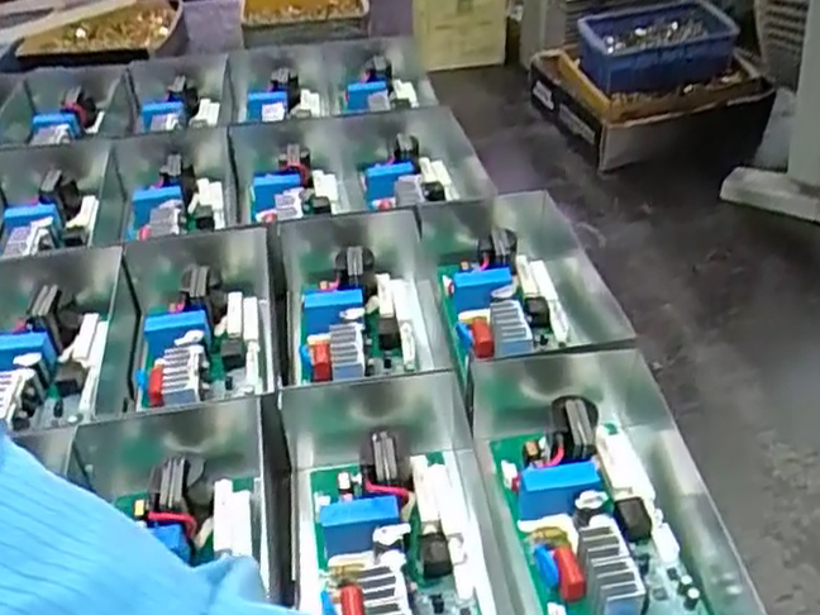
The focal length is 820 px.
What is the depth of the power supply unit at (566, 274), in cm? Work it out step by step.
Opposite edges: (450, 355), (625, 313)
True size: about 13.3 cm
Size in pixels = sqrt((625 - 450)^2 + (355 - 313)^2) = 180 px
Distance from the camera = focal length * true size / size in pixels = 820 * 13.3 / 180 = 60.6 cm
